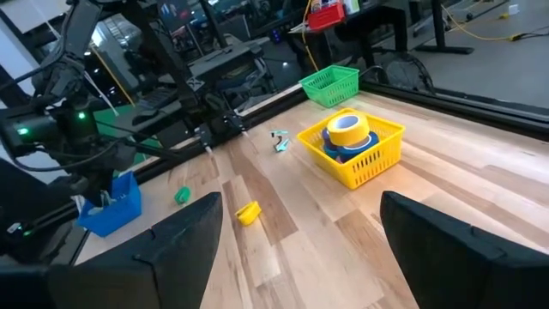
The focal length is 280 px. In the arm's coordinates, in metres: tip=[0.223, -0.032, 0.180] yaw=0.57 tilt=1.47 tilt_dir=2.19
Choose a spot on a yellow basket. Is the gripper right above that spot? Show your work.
Yellow basket: pixel (353, 172)
Where the gripper would land: below the picture
Offset right in the picture ≈ 0.033 m
Offset up in the picture ≈ 0.241 m
Picture right, in the arm's axes = (cos(yaw), sin(yaw)) = (cos(0.57), sin(0.57)) = (0.842, 0.540)
Picture up, in the arm's axes = (-sin(yaw), cos(yaw)) = (-0.540, 0.842)
Move = offset right * picture right + offset up * picture up = 0.033 * (0.842, 0.540) + 0.241 * (-0.540, 0.842) = (-0.102, 0.221) m
Target = tip + move = (0.223, -0.032) + (-0.102, 0.221) = (0.121, 0.189) m
Distance to move = sqrt((-0.102)^2 + 0.221^2) = 0.243 m
Lined up (within 0.02 m)? 0.243 >= 0.02, so no
